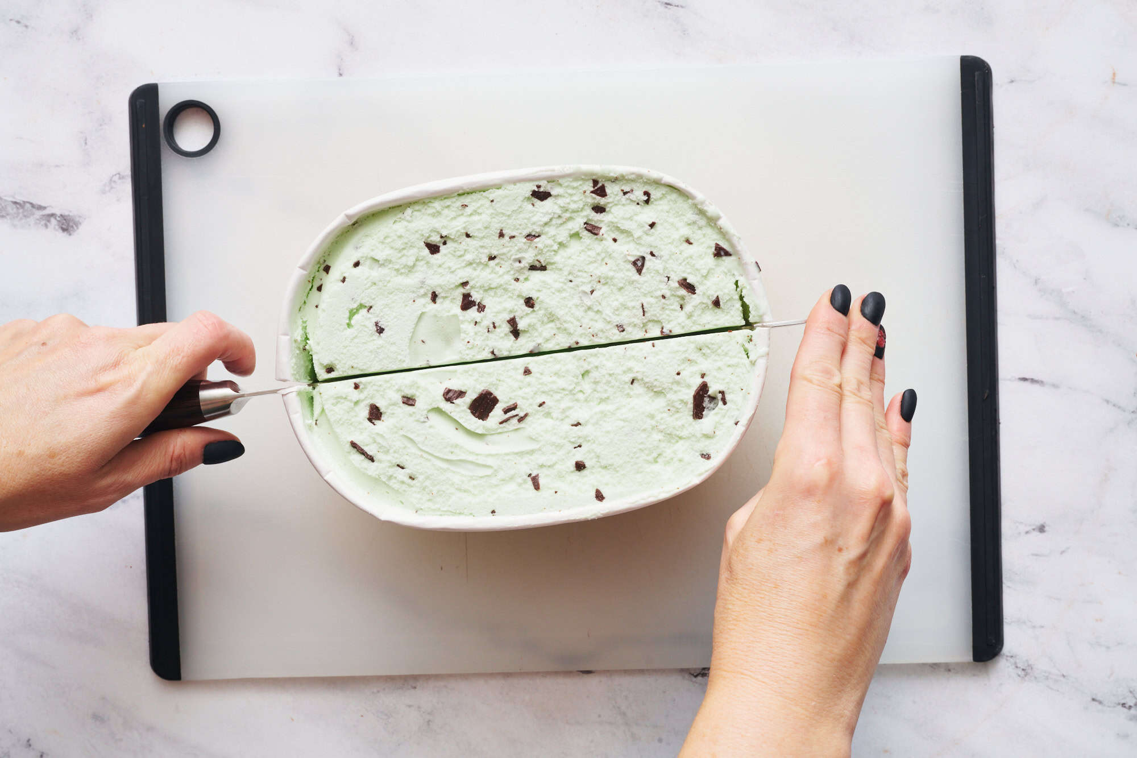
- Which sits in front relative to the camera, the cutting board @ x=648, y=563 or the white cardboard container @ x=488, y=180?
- The white cardboard container
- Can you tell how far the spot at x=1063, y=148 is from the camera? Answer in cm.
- 36.7 cm
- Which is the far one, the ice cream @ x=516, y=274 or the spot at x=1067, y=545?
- The spot at x=1067, y=545
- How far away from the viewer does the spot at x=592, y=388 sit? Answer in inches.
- 12.6 in
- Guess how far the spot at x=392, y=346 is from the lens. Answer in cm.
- 31.8 cm
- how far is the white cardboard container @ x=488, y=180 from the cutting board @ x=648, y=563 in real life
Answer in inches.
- 7.0 in
